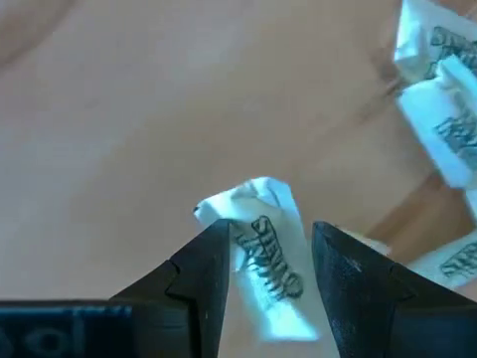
In this image, the crinkled packet at (472, 134) sits on the gripper's right.
The forward distance from the fingertips along the gripper's axis to the crinkled packet at (472, 134) is 2 cm.
